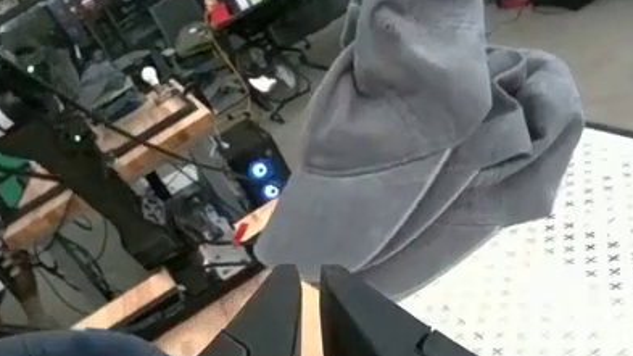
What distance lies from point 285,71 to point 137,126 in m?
2.370

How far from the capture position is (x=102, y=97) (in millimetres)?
2256

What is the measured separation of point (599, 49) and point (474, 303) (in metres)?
2.865

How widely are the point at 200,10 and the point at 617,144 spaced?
14.390 ft

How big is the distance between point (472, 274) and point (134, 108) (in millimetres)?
2105

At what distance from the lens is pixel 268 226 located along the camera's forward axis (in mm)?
403

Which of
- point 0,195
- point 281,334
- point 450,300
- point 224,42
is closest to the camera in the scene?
point 281,334

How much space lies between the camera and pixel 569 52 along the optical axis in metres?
2.890

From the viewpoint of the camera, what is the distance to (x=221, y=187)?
1873 mm

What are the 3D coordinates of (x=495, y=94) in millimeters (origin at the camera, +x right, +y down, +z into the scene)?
(116, -55, 361)

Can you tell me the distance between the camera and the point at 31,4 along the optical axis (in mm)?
4321

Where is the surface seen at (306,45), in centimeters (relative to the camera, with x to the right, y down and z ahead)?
(-10.2, -118.5, 480.8)

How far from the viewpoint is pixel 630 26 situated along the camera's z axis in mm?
2816

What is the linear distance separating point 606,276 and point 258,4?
14.212 ft

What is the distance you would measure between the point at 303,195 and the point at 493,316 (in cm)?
15.0

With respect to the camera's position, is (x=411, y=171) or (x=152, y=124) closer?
(x=411, y=171)

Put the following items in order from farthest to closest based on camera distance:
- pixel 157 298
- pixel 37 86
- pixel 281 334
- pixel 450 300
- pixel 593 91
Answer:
pixel 593 91
pixel 157 298
pixel 37 86
pixel 450 300
pixel 281 334

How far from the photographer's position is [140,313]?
76.7 centimetres

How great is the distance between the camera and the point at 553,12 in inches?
134.04

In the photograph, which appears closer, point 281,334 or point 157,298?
point 281,334

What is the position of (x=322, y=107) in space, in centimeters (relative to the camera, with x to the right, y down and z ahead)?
(0.3, -4.8, 36.7)

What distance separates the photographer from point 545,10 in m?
3.471
